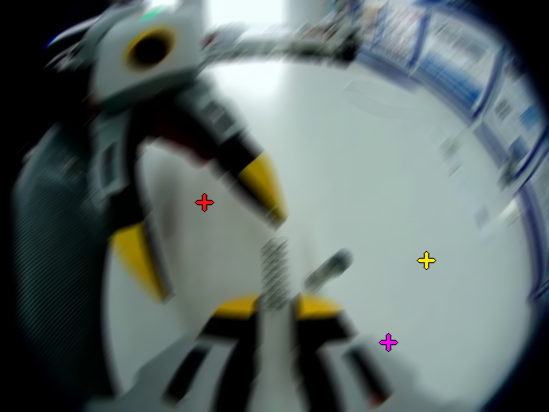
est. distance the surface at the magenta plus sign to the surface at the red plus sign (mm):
223
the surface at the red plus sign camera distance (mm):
173
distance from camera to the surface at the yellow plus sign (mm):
144
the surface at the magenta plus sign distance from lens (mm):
107
